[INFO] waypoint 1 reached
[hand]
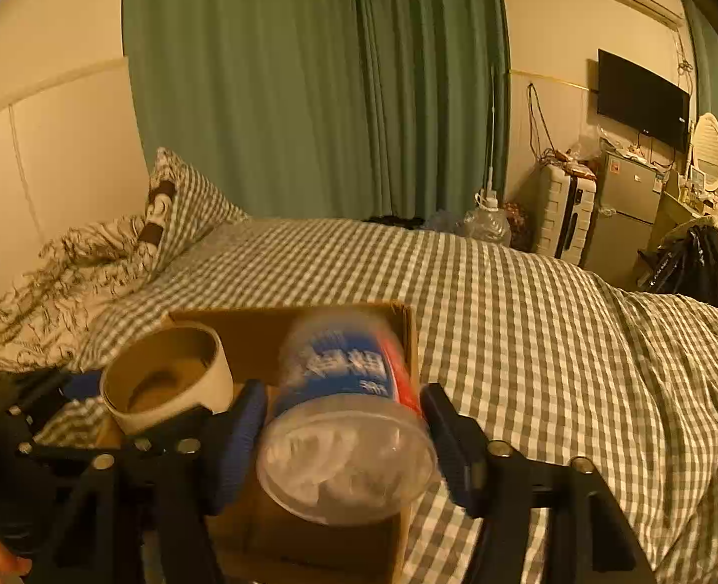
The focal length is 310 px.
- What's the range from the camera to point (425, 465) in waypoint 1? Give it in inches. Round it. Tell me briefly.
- Roughly 3 in from the viewpoint.
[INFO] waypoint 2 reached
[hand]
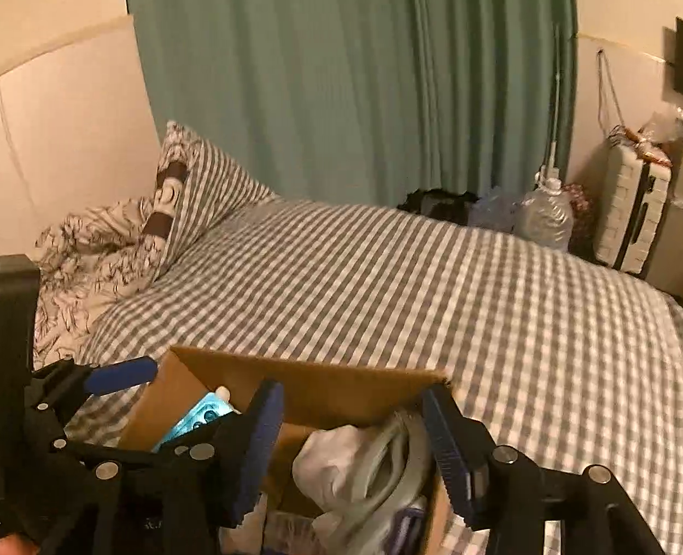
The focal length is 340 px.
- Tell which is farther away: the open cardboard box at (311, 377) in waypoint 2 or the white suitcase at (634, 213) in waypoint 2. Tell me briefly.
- the white suitcase
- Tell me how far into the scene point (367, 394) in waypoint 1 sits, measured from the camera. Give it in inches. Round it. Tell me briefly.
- Roughly 3 in.
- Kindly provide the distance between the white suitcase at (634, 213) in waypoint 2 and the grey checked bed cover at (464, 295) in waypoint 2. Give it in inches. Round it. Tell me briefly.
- About 53 in, straight-line.
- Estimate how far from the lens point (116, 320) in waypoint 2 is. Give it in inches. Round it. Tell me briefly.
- Estimated at 14 in.
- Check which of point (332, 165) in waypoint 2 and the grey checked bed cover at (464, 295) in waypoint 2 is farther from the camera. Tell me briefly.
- The more distant is point (332, 165) in waypoint 2.
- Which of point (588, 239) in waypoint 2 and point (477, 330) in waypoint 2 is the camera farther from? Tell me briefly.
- Point (588, 239) in waypoint 2 lies farther out.
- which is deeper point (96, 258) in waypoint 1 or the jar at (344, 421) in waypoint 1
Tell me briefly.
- Point (96, 258) in waypoint 1, by depth.
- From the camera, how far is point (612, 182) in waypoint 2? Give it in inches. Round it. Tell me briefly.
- Maybe 43 in.
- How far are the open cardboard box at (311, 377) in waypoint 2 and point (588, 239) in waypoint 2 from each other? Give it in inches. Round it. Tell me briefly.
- About 67 in apart.
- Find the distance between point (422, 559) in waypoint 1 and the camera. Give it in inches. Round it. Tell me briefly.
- Its depth is about 6 in.
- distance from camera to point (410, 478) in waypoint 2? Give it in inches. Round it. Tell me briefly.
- Estimated at 6 in.
